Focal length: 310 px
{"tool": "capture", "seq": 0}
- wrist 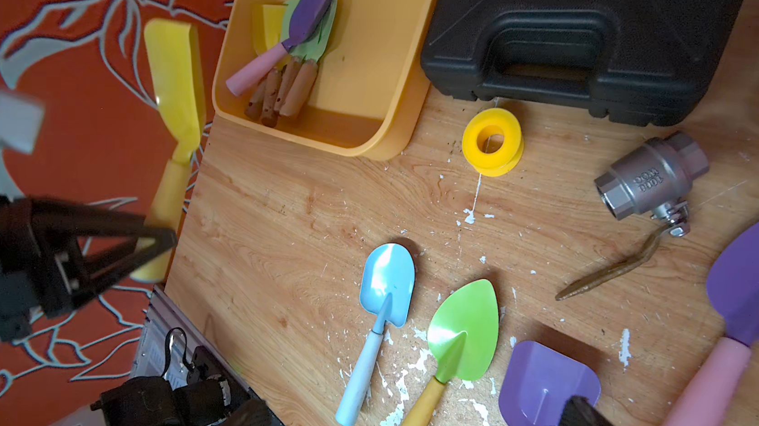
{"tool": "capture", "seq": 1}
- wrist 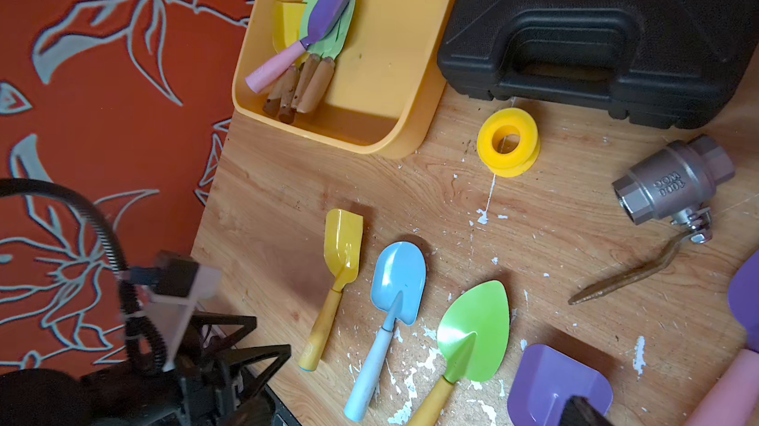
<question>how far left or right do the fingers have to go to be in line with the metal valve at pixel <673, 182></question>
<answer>right 18.2 cm</answer>
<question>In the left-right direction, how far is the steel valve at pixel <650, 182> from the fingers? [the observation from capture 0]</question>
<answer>right 17.1 cm</answer>
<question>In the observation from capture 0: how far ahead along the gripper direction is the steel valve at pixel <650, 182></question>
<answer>15.8 cm</answer>
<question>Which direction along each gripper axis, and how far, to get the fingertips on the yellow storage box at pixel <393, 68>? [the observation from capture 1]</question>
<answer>left 3.3 cm, up 9.7 cm, forward 40.1 cm</answer>
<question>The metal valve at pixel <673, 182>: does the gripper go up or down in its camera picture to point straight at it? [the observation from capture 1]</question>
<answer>up</answer>
